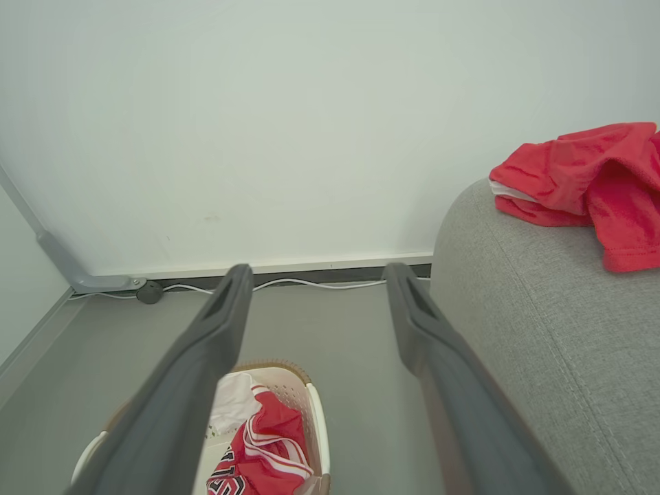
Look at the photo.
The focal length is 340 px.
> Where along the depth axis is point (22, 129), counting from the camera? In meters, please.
~0.580m.
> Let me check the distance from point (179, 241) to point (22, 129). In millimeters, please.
~352mm.
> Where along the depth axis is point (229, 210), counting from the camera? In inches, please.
~26.6in.
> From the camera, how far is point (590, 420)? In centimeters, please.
~21.0cm.
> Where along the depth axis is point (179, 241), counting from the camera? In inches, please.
~28.7in.
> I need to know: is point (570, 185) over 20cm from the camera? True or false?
True.
